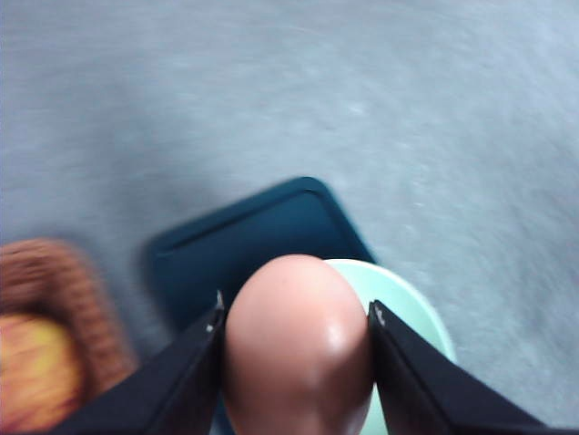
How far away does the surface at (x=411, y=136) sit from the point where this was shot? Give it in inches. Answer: 16.5 inches
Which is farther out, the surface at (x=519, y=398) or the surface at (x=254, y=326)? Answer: the surface at (x=519, y=398)
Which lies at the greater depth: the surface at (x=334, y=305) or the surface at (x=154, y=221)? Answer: the surface at (x=154, y=221)
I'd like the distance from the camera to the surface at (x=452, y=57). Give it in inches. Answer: 19.0 inches
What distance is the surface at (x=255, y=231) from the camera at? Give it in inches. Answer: 13.4 inches
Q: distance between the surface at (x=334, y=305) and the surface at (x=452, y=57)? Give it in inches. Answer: 18.3 inches
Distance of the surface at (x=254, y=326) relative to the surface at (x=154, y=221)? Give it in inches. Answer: 9.8 inches
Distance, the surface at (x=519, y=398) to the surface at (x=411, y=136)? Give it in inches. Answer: 9.9 inches
